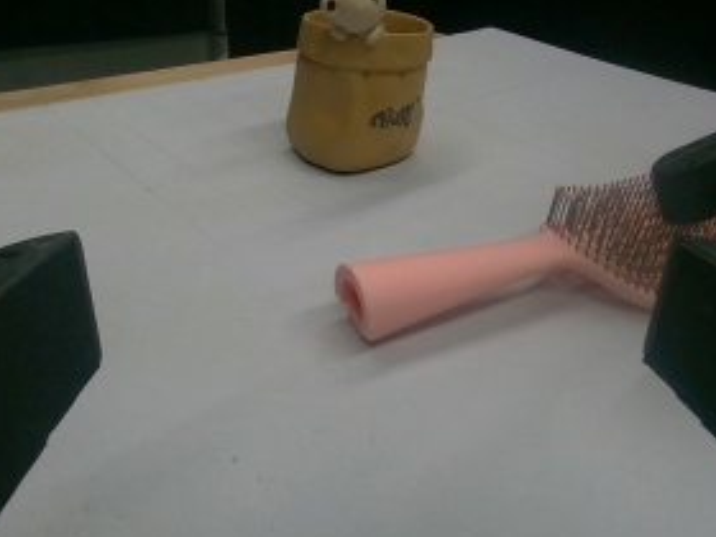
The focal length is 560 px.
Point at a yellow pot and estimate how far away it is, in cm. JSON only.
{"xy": [354, 118], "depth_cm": 30.9}
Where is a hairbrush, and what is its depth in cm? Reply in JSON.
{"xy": [602, 241], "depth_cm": 23.0}
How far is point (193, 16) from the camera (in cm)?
175.3
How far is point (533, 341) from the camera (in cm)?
22.3
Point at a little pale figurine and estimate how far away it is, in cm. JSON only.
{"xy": [354, 6], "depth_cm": 27.1}
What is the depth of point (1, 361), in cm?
6.6
